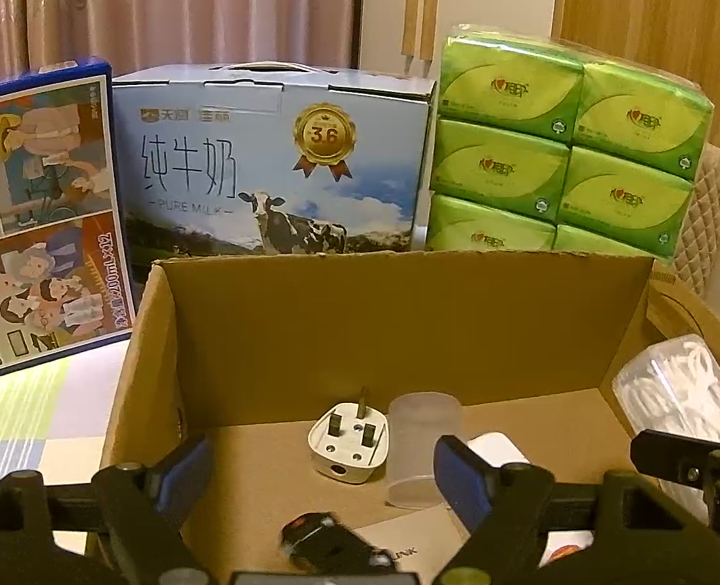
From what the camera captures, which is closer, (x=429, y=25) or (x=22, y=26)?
(x=429, y=25)

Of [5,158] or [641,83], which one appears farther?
[641,83]

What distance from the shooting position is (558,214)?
43.7 centimetres

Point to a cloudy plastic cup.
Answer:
[424, 448]

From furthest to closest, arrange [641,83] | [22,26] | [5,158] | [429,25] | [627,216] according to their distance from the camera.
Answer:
[22,26] → [429,25] → [627,216] → [641,83] → [5,158]

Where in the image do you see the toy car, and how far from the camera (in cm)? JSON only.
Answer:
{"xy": [322, 538], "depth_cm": 20.5}

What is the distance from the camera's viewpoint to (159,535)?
6.7 cm

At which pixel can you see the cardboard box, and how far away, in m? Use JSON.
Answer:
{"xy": [401, 317], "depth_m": 0.280}

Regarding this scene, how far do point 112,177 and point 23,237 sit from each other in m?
0.078

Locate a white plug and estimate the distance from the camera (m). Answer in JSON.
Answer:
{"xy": [349, 441], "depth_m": 0.280}

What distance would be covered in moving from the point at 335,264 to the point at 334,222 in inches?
4.72

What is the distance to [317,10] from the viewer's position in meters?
1.139

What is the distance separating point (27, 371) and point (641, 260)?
0.477 m

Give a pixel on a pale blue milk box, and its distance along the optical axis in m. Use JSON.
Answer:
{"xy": [273, 168], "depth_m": 0.351}

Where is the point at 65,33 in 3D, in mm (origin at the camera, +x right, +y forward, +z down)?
(-708, 897, -664)

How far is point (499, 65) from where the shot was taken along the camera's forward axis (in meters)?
0.387

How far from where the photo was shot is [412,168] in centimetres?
33.2

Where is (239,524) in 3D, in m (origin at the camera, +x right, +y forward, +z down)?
(-0.067, 0.244, 0.131)

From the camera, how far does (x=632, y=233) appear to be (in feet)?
1.356

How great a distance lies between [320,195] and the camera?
1.169 ft

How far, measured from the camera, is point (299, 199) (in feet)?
1.184

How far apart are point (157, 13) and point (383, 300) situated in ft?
3.792
